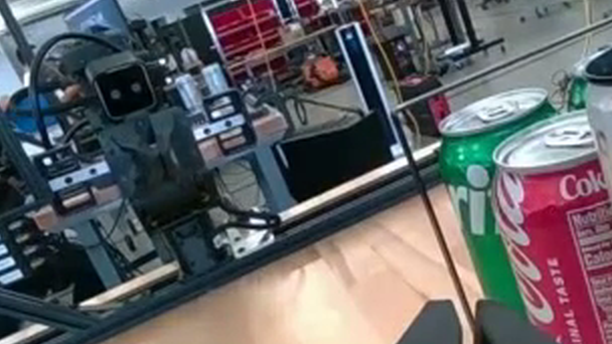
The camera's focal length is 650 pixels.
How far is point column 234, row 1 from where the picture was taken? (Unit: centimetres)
approximately 448.3 centimetres
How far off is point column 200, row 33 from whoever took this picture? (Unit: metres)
approximately 4.514 metres
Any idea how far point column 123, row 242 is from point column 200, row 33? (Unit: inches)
approximately 104.4 inches
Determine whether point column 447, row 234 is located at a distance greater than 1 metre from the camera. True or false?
false
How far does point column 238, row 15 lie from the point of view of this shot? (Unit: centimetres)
approximately 455.1 centimetres
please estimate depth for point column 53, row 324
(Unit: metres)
approximately 0.749 metres
